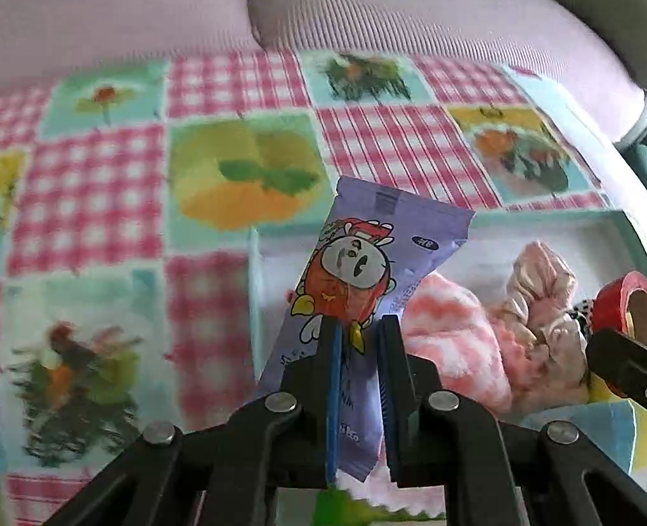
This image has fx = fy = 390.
[request] Range to point (212, 58), in centimeters?
[reply] Looks like 32.4 centimetres.
[request] Please give distance of point (252, 269) from point (62, 181). Use centimeters.
[reply] Best guess: 17.7 centimetres.
[request] Judge whether point (252, 269) lies more than 50 centimetres away from the camera. (yes/no)
[reply] No
[request] What's the additional depth of point (299, 26) compared with point (466, 256), in centimeters?
[reply] Approximately 16.4 centimetres.
[request] Estimate how far from the lens point (215, 99) is. Use centimeters.
[reply] Its depth is about 29.8 centimetres.
[request] camera to point (62, 181) distance pls
Use centimeters.
[reply] It's about 23.9 centimetres away.
[request] how far away is point (547, 95) from the camera in this shot
Use centimeters.
[reply] Somewhere near 38.5 centimetres.
[request] How distant is point (212, 58) from point (547, 95), in centimeters?
[reply] The distance is about 38.7 centimetres.
